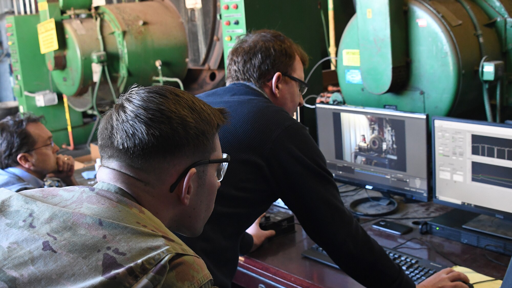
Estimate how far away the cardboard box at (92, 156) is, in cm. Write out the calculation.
Edge pixels: (74, 169), (98, 146)
Physical size ≈ 22.4 cm
Size in the image = sqrt((98 - 74)^2 + (169 - 146)^2) = 33 px
Focal length ≈ 490 px
Depth = focal length * physical size / size in the image = 490 * 22.4 / 33 = 332.6 cm
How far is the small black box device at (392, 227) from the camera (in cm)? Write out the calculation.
Edge pixels: (374, 223), (409, 232)
Physical size ≈ 13.6 cm
Size in the image = sqrt((409 - 374)^2 + (232 - 223)^2) = 36 px
Depth = focal length * physical size / size in the image = 490 * 13.6 / 36 = 185.1 cm
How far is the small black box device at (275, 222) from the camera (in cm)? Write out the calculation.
Edge pixels: (259, 224), (294, 224)
Physical size ≈ 13.4 cm
Size in the image = 294 - 259 = 35 px
Depth = focal length * physical size / size in the image = 490 * 13.4 / 35 = 187.6 cm
